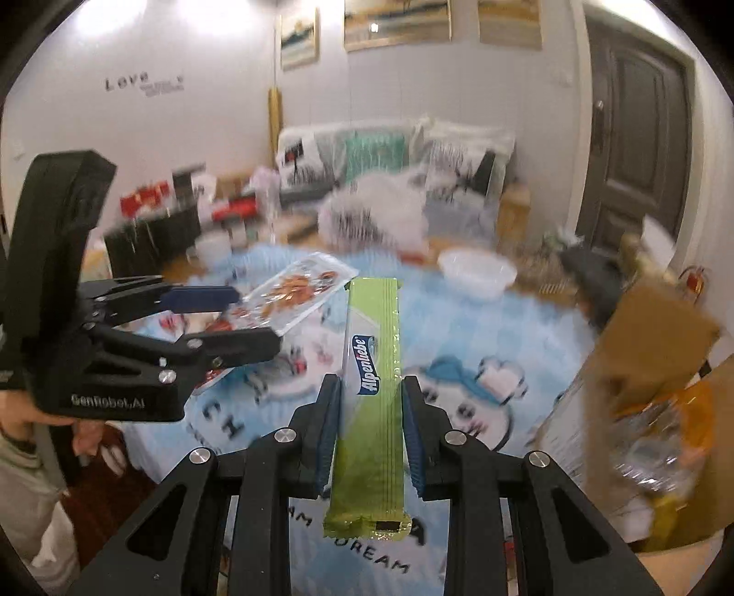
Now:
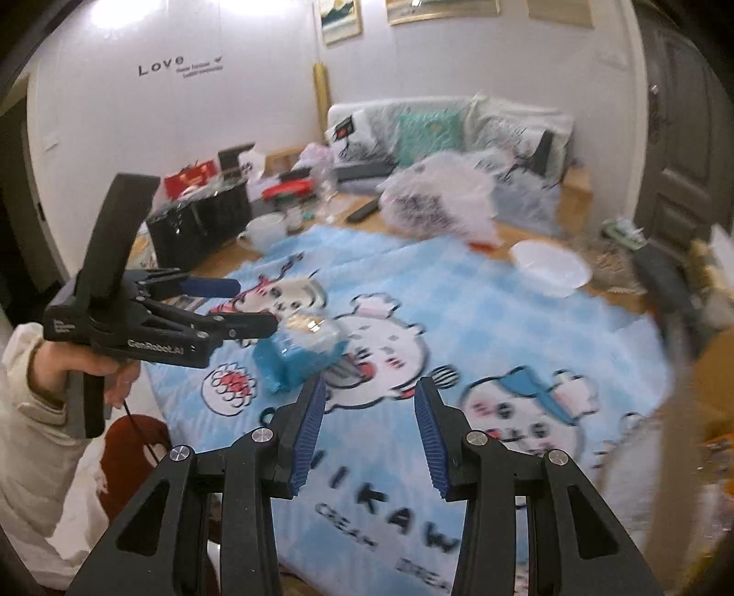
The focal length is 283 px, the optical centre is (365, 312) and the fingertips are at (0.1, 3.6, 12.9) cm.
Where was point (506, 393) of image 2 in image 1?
[432, 382]
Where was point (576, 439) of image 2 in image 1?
[505, 418]
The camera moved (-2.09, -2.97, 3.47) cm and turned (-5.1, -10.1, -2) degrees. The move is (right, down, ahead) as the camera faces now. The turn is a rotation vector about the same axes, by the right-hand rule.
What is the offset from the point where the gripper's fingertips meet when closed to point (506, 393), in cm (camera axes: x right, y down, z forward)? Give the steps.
Same point in image 1: (432, 382)
Lens distortion: too large to triangulate
Estimated depth ≈ 26.1 cm
Right of the camera ≈ 14.7 cm
Down from the camera ≈ 8.4 cm
Offset = (right, down, depth) − fingertips = (14.7, 8.4, 26.1) − (0.1, 3.6, 12.9) = (14.6, 4.8, 13.2) cm
If I closed now, would that point be between the fingertips? no
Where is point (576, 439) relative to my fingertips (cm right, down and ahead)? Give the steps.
Same point in image 1: (505, 418)
Lens distortion: too large to triangulate
Estimated depth ≈ 20.1 cm
Right of the camera ≈ 21.0 cm
Down from the camera ≈ 12.6 cm
Offset = (right, down, depth) − fingertips = (21.0, 12.6, 20.1) − (0.1, 3.6, 12.9) = (20.9, 9.0, 7.2) cm
If I closed now, would that point be between the fingertips? no
